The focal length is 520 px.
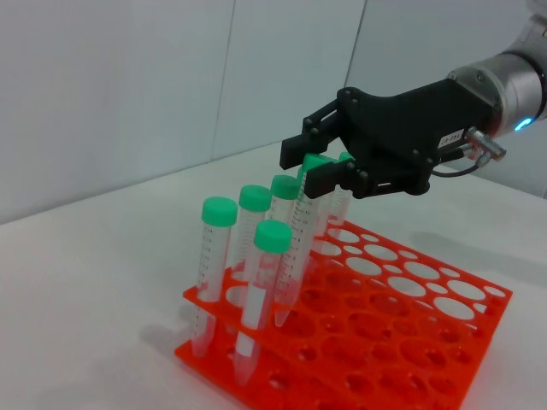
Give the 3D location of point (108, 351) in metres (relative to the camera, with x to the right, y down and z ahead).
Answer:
(-0.104, 0.095, 0.343)

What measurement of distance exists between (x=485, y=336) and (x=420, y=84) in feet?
2.250

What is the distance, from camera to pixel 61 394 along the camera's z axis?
30.4 cm

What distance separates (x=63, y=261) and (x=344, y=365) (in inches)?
9.77

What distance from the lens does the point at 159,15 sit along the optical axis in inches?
21.16

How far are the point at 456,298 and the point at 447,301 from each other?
0.075 m

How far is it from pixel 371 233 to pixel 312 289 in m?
0.124

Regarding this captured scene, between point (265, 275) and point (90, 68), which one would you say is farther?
point (90, 68)

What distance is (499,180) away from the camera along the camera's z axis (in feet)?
2.996

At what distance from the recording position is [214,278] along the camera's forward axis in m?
0.320

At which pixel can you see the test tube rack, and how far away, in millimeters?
(385, 334), 335 millimeters

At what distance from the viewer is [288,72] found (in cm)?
80.7

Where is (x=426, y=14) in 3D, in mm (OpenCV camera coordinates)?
(276, -335, 916)

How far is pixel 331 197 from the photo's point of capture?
432 mm

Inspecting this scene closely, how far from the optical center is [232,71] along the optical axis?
679 mm

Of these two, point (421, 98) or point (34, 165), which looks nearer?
point (421, 98)

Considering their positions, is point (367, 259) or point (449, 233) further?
point (449, 233)

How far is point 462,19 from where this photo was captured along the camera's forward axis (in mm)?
887
